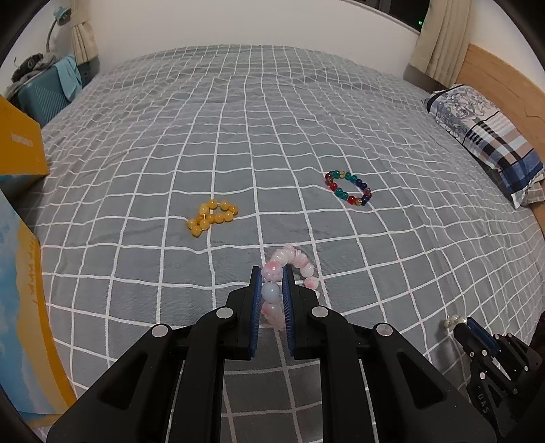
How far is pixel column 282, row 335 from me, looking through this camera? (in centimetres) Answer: approximately 14.7 cm
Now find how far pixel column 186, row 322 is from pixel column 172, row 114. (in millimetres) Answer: approximately 415 mm
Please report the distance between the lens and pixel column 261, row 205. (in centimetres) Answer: approximately 22.1 cm
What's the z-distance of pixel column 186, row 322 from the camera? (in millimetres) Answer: approximately 144 mm
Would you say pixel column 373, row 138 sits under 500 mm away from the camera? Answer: yes
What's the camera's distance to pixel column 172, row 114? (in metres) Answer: approximately 0.372 m
